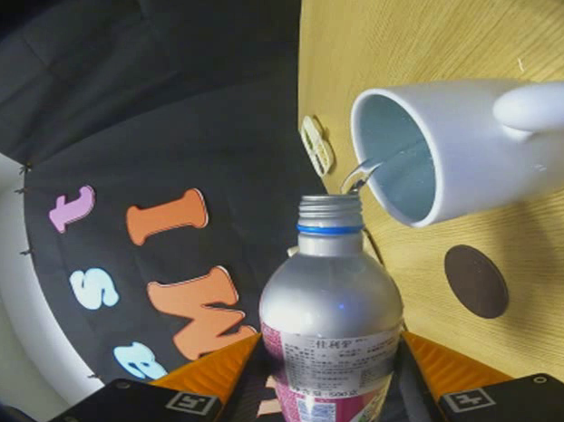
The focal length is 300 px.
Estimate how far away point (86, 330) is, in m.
0.86
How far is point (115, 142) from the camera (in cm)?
87.1
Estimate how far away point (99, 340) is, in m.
0.87
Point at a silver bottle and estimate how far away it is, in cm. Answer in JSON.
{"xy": [327, 303], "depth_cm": 10.6}
